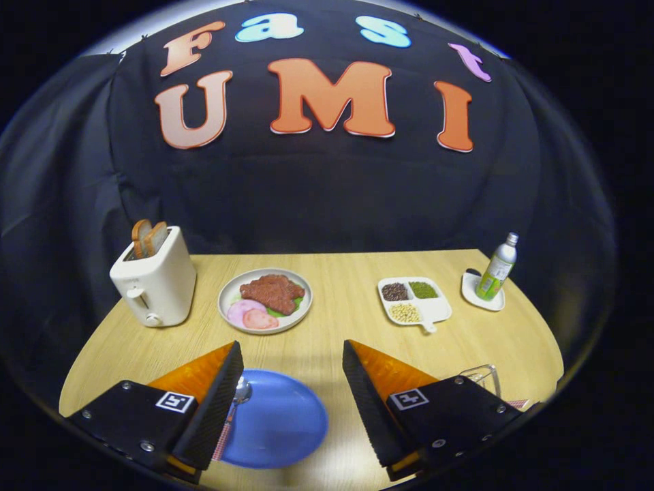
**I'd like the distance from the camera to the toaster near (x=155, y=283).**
Depth: 11.8 in.

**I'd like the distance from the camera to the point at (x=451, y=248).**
Depth: 29.6 in.

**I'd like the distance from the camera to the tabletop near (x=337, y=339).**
Depth: 14.6 in.

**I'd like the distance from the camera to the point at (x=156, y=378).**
Depth: 9.0 in.

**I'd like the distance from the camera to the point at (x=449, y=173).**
Depth: 23.7 in.

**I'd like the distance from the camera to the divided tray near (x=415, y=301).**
Depth: 17.3 in.

